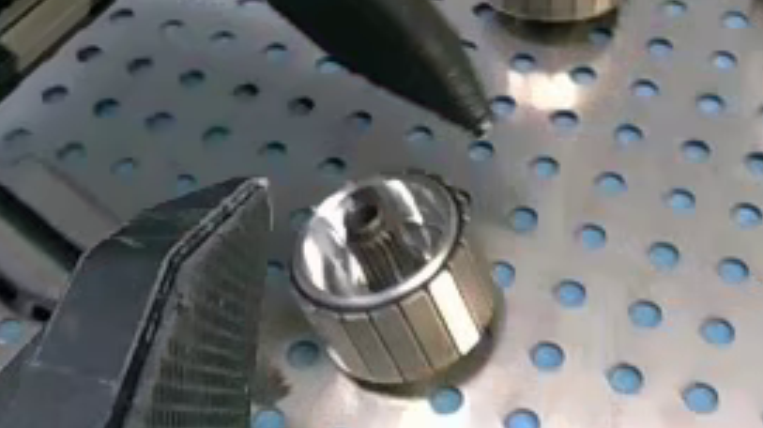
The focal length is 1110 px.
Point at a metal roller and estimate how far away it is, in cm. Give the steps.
Pixel: (387, 271)
Opposite edges: (359, 181), (425, 379)
Apparent size = √((425 - 359)² + (379 - 181)²) = 209 px
True size ≈ 4.0 cm
Distance = focal length · true size / apparent size = 1110 · 4.0 / 209 = 21.2 cm
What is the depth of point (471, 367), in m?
0.212
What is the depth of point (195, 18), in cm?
28.8
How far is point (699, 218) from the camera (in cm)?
23.6
